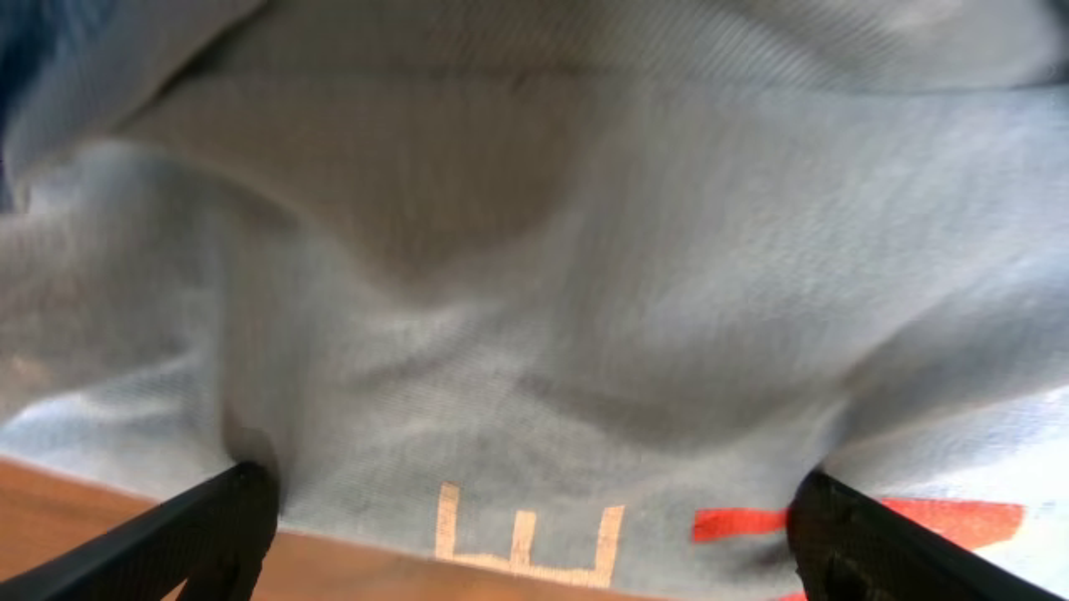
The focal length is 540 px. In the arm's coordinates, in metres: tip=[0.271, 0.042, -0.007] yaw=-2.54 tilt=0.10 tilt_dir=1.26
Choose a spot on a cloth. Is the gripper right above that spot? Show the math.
Cloth: at (562, 261)
Spot straight below the gripper: (531, 484)
Gap right in the picture ≈ 0.003 m
Gap up in the picture ≈ 0.044 m
Picture right, in the arm's axes = (cos(yaw), sin(yaw)) = (cos(-2.54), sin(-2.54)) = (-0.824, -0.566)
Picture up, in the arm's axes = (-sin(yaw), cos(yaw)) = (0.566, -0.824)
Move = gap right × picture right + gap up × picture up = 0.003 × (-0.824, -0.566) + 0.044 × (0.566, -0.824) = (0.022, -0.038) m
New position = tip + move = (0.271, 0.042) + (0.022, -0.038) = (0.293, 0.004) m
Length of the move = √(0.022² + (-0.038)²) = 0.044 m
Lined up (within 0.02 m)? 0.044 ≥ 0.02, so no
